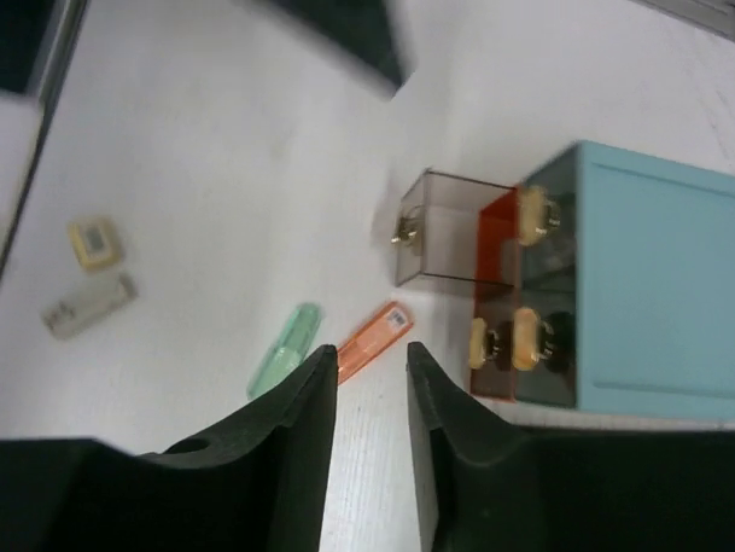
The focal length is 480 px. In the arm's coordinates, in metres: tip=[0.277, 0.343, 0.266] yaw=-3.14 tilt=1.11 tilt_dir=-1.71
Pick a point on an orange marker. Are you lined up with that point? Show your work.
Orange marker: at (390, 323)
Spot straight below the gripper: (299, 381)
Offset right in the image: about 0.068 m
Offset up in the image: about 0.045 m
Image right, in the arm's axes = (cos(yaw), sin(yaw)) = (cos(-3.14), sin(-3.14)) = (-1.000, -0.002)
Image up, in the arm's axes = (-sin(yaw), cos(yaw)) = (0.002, -1.000)
Move = offset right * image right + offset up * image up = 0.068 * (-1.000, -0.002) + 0.045 * (0.002, -1.000) = (-0.068, -0.045) m
Goal = tip + move = (0.277, 0.343) + (-0.068, -0.045) = (0.209, 0.298) m
Distance to move = sqrt((-0.068)^2 + (-0.045)^2) = 0.082 m
Lined up (within 0.02 m)? 0.082 >= 0.02, so no
